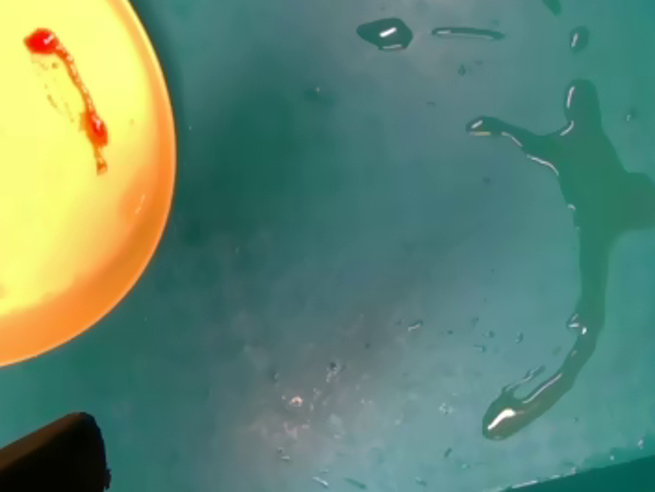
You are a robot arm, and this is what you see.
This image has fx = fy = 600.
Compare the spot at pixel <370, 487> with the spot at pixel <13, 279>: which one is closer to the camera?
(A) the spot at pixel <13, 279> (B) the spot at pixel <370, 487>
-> (A)
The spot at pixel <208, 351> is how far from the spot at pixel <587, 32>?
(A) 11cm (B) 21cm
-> (B)
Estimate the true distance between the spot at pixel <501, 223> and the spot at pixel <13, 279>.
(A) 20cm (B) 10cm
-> (A)
